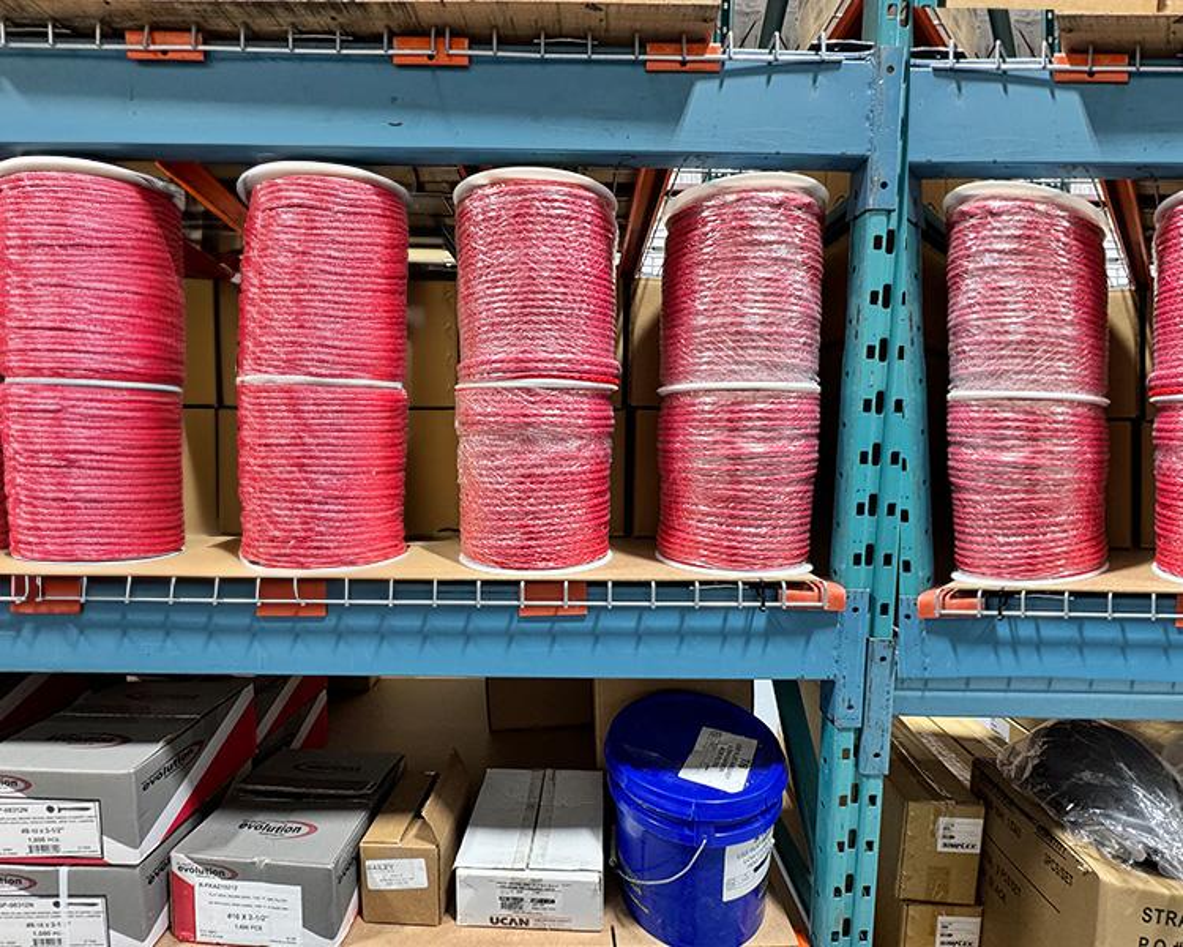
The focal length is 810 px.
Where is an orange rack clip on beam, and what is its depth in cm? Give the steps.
Location: (164, 41)
Edges: (123, 40), (204, 51)
Apparent size = √((204 − 123)² + (51 − 40)²) = 82 px
Real size ≈ 11.1 cm
Distance = focal length × real size ÷ apparent size = 810 × 11.1 ÷ 82 = 109.6 cm
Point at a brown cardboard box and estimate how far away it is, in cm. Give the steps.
Location: (929, 819)
Edges: (923, 718), (932, 902)
Apparent size = √((932 − 923)² + (902 − 718)²) = 184 px
Real size ≈ 30.8 cm
Distance = focal length × real size ÷ apparent size = 810 × 30.8 ÷ 184 = 135.6 cm
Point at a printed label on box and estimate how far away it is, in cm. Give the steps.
Location: (248, 913)
Edges: (194, 906), (303, 919)
Apparent size = √((303 − 194)² + (919 − 906)²) = 110 px
Real size ≈ 16.9 cm
Distance = focal length × real size ÷ apparent size = 810 × 16.9 ÷ 110 = 124.4 cm
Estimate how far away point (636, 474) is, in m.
1.573
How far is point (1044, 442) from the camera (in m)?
1.143
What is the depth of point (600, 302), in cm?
120.5
